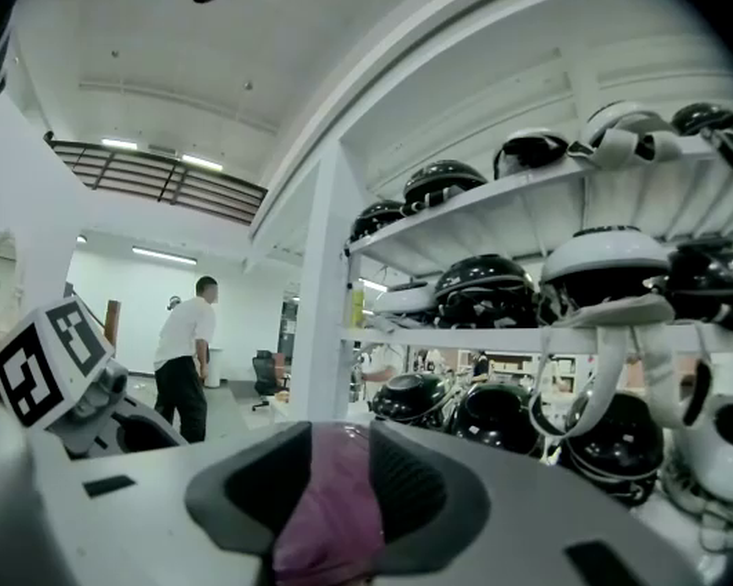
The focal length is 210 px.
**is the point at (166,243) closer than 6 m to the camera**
Yes

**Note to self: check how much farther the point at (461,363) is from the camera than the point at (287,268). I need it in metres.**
0.80 m

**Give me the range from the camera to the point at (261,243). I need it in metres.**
2.69 m

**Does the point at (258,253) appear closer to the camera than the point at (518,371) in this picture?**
Yes

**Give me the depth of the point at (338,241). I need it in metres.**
1.07 m

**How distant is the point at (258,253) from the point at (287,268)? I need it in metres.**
0.88 m

